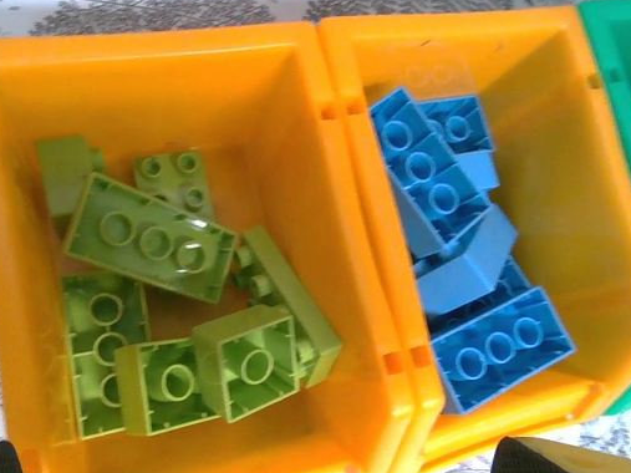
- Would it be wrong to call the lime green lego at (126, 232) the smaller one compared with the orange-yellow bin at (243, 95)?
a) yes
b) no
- b
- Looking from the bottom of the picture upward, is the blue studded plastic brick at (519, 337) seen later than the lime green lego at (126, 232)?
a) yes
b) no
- b
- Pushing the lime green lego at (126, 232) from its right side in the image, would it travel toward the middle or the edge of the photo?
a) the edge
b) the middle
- a
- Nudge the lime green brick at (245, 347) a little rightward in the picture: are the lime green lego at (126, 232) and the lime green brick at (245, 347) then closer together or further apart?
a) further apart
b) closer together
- a
